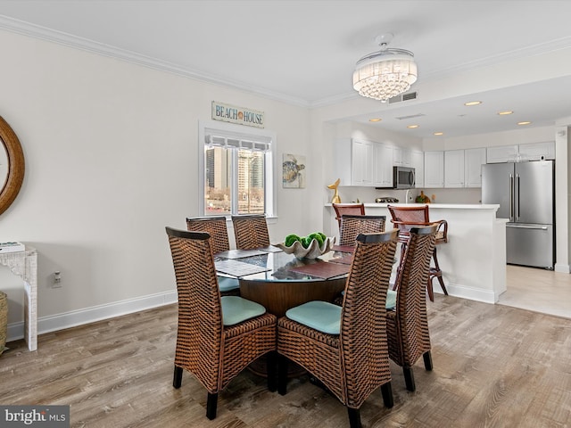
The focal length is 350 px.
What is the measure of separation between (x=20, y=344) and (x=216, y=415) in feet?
6.63

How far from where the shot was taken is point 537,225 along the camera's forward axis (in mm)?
5715

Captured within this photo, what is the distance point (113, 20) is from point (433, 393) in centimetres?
357

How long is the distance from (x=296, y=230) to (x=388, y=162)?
2.33 metres

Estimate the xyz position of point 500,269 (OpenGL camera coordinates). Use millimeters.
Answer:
(2492, -648, -4102)

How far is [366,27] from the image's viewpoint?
2.96 meters

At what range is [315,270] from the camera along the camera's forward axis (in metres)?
2.21

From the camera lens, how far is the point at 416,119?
543cm

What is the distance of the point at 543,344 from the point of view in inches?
111

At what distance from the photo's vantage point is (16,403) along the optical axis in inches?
80.0

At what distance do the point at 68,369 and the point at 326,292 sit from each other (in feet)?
6.09

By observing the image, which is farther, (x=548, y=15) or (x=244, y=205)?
(x=244, y=205)

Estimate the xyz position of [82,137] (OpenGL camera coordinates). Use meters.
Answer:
(-1.88, 0.71, -3.27)

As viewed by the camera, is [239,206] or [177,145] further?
[239,206]

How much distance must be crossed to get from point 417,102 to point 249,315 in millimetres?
3478

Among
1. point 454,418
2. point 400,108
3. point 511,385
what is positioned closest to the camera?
point 454,418

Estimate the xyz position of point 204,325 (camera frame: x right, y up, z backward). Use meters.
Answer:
(-0.45, -0.62, -1.96)

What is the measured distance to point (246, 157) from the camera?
472 cm

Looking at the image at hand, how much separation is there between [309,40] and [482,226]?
2.77 metres

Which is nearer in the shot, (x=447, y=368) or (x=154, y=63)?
(x=447, y=368)

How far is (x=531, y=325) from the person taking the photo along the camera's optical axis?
321 cm

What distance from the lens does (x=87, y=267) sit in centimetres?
335

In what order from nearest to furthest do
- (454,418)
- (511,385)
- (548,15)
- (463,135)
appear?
1. (454,418)
2. (511,385)
3. (548,15)
4. (463,135)
